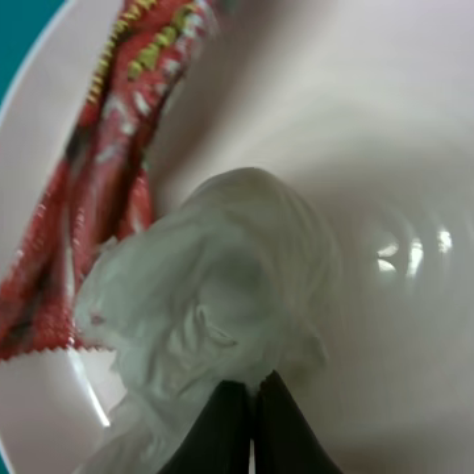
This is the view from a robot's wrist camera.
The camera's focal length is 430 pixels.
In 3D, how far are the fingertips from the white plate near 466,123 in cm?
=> approximately 8.3 cm
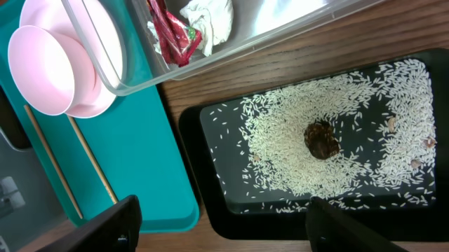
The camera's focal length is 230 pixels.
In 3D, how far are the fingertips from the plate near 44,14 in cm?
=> approximately 39.8 cm
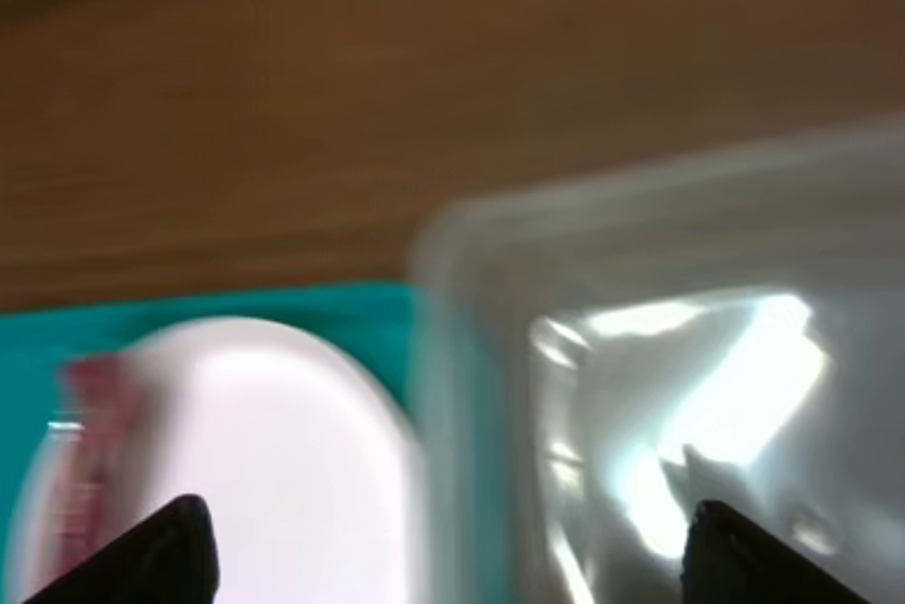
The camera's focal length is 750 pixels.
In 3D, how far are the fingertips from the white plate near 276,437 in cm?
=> approximately 23.7 cm
